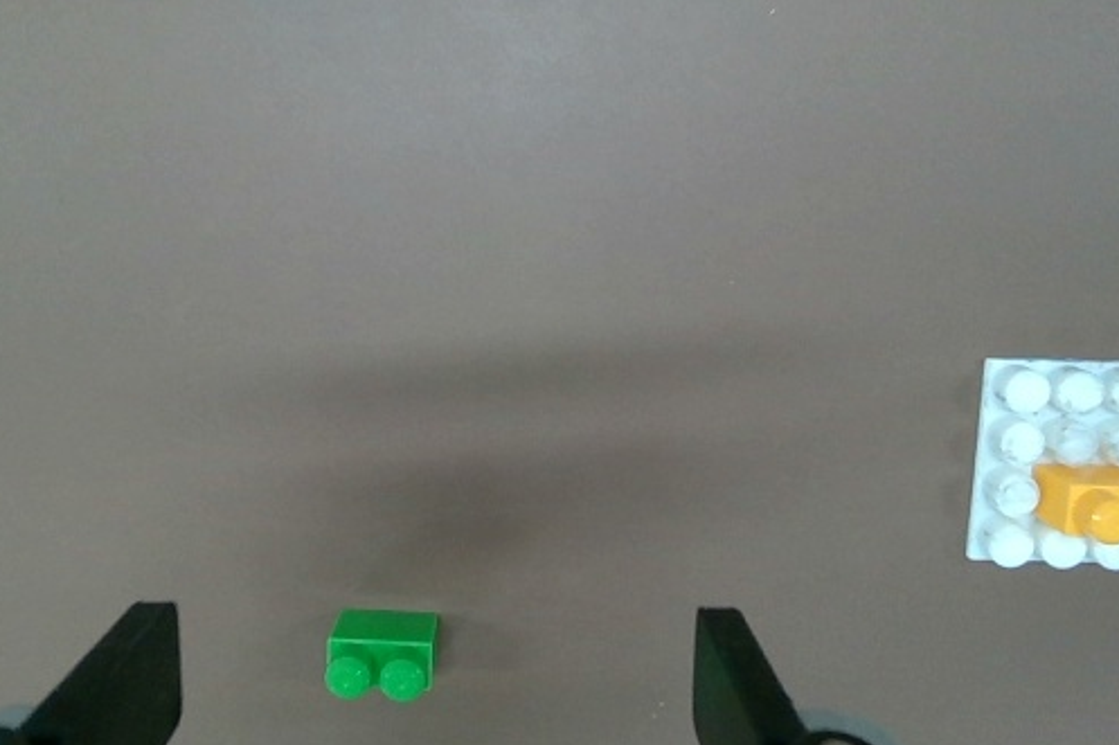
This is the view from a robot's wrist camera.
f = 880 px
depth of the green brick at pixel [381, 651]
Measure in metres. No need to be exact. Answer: 0.51 metres.
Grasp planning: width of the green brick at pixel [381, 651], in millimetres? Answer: 63 millimetres.
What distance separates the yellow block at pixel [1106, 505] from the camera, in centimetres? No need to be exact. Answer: 48 centimetres.
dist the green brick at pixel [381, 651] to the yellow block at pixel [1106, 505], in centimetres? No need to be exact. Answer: 42 centimetres.
